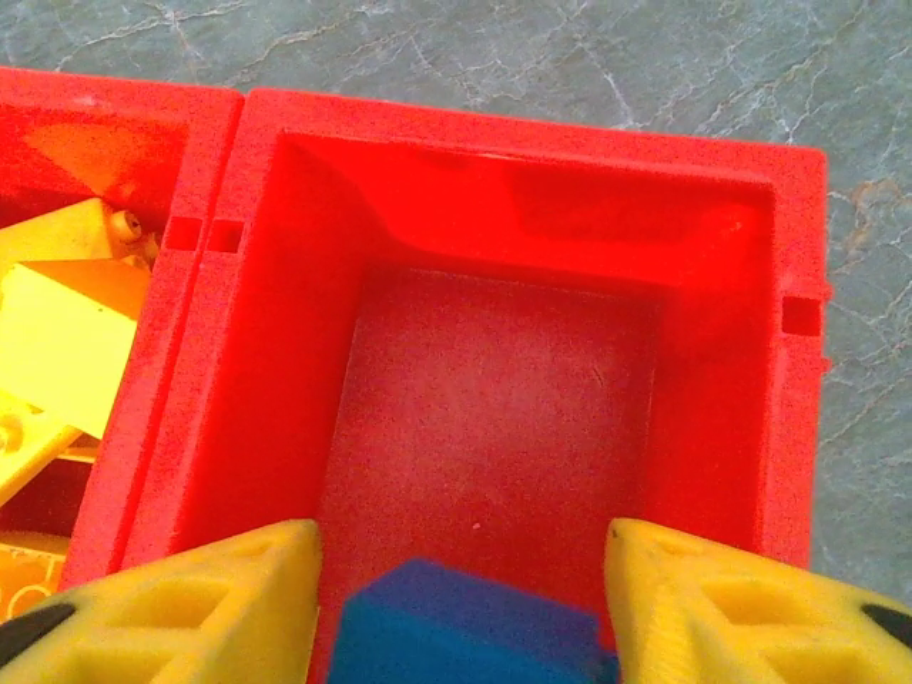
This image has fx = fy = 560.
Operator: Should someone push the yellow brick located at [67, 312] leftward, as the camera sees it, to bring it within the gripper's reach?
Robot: no
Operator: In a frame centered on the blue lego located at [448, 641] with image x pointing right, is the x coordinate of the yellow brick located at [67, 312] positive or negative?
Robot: negative
